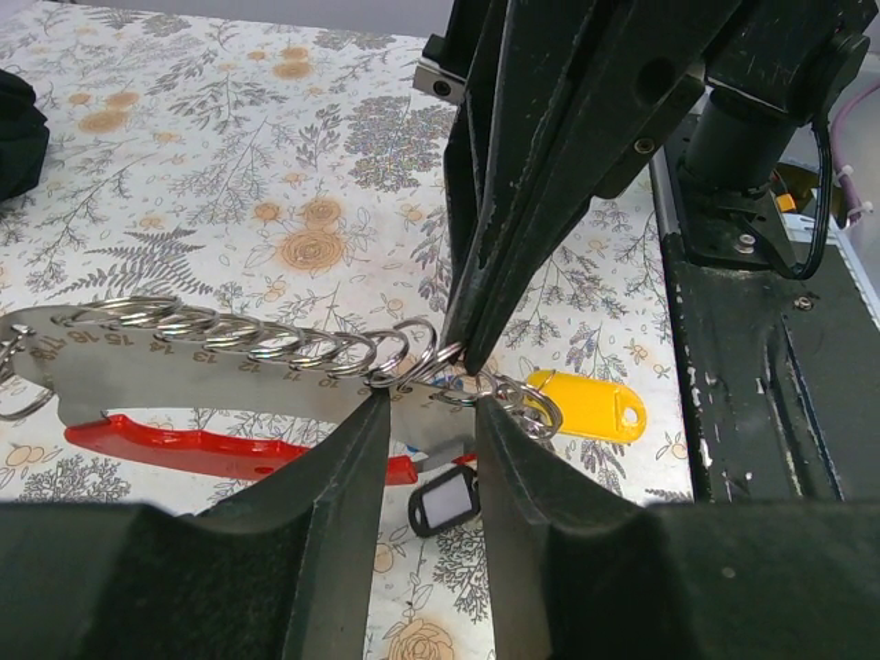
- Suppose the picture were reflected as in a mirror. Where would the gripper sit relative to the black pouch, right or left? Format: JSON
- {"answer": "left"}
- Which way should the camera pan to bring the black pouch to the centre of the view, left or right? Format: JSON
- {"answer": "left"}
